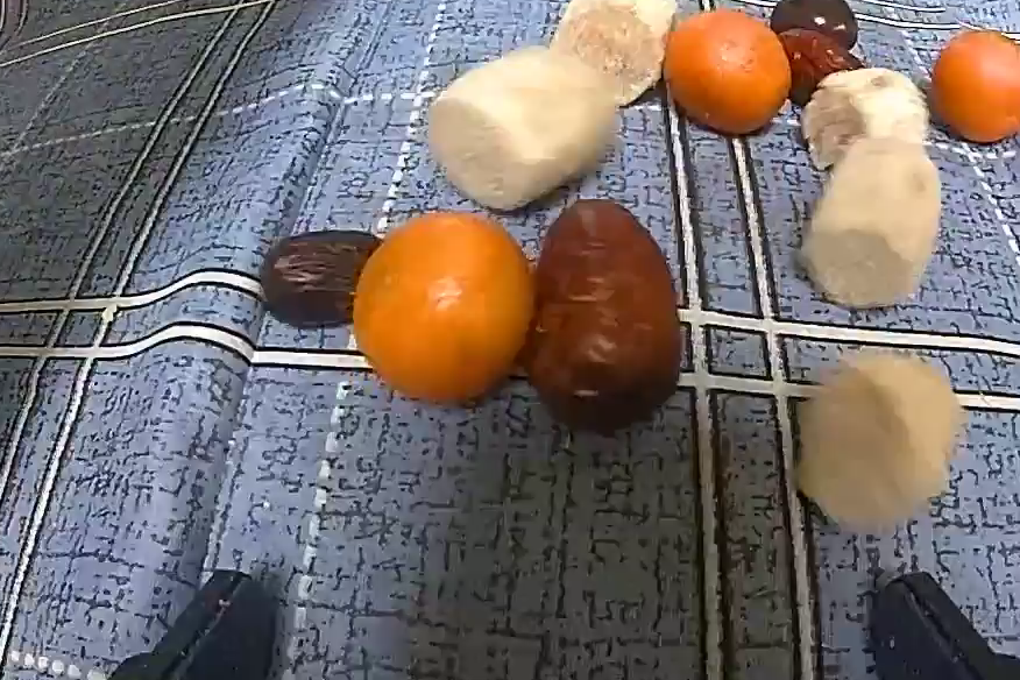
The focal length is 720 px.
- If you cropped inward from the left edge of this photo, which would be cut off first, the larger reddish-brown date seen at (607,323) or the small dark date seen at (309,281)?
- The small dark date
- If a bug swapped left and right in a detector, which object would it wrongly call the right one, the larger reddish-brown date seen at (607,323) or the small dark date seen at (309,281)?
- The small dark date
